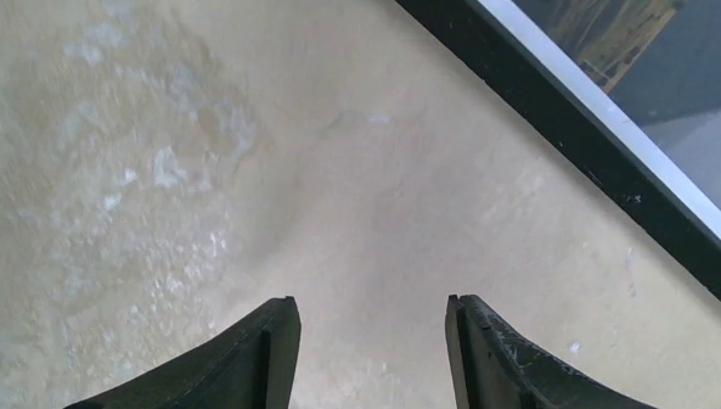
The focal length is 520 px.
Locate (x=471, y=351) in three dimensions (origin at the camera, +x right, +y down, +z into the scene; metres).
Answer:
(0.026, 0.034, 0.119)

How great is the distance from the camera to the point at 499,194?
0.766 feet

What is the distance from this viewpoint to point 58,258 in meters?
0.218

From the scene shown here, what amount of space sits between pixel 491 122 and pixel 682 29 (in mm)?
95

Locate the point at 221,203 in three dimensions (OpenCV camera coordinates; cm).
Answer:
(-5.6, 0.0, 22.1)

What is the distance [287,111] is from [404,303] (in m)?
0.099

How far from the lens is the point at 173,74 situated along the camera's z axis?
0.209 metres

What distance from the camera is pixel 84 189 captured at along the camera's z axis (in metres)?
0.214

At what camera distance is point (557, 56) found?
0.725 ft

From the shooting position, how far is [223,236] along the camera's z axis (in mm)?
224

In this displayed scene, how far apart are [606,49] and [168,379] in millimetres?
216

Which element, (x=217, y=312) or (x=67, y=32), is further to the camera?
(x=217, y=312)

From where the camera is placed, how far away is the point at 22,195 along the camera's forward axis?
0.212m

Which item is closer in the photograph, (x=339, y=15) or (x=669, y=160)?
(x=339, y=15)

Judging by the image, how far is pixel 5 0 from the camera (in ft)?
0.651

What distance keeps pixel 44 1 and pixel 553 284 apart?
0.790 ft

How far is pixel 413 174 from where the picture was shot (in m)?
0.227

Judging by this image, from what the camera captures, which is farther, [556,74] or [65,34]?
[556,74]

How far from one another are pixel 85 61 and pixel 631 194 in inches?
9.38

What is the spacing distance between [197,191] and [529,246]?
0.149m

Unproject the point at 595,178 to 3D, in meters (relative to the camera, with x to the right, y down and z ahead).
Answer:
(0.110, -0.012, 0.236)
